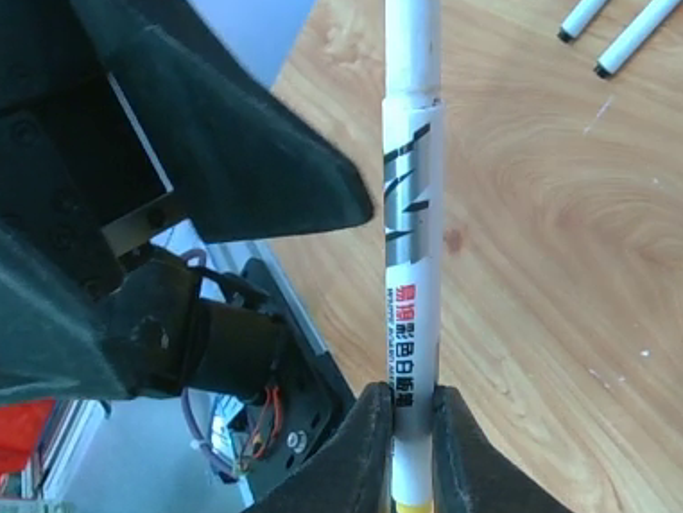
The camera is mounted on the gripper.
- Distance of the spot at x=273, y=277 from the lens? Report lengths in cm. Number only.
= 55.0
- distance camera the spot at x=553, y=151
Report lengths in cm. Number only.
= 34.9
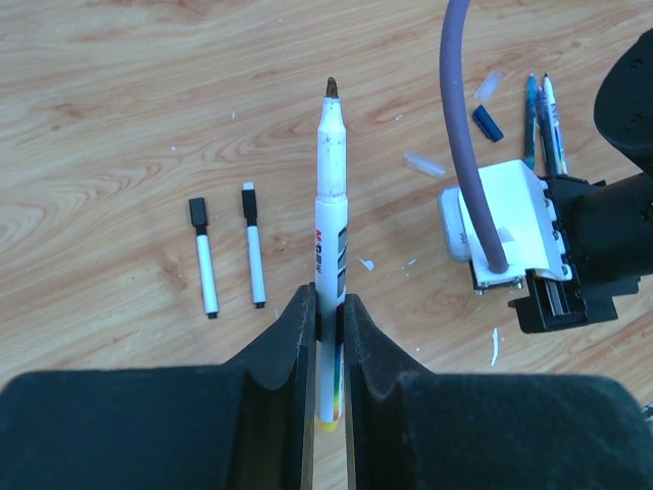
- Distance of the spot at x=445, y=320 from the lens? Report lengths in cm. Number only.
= 35.9
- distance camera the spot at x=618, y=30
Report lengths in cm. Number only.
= 48.9
